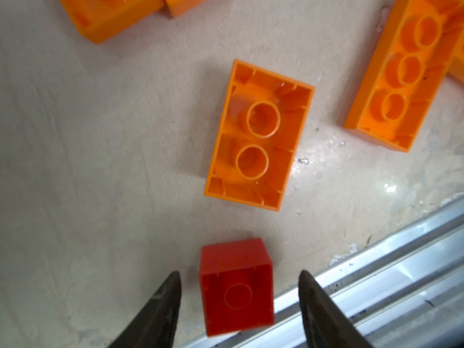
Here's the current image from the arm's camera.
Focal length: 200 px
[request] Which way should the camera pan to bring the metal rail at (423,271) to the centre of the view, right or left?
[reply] Right
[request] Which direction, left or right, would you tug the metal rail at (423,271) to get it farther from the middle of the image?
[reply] Right
